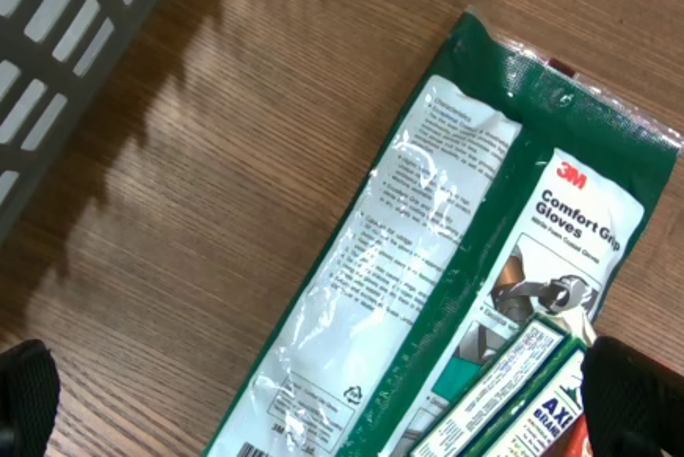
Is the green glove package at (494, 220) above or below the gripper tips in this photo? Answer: Above.
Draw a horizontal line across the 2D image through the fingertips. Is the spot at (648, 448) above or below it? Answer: Below.
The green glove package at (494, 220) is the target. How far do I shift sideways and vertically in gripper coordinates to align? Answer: Right by 8.1 centimeters and down by 4.7 centimeters.
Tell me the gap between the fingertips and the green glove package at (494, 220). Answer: Approx. 16.7 centimeters.
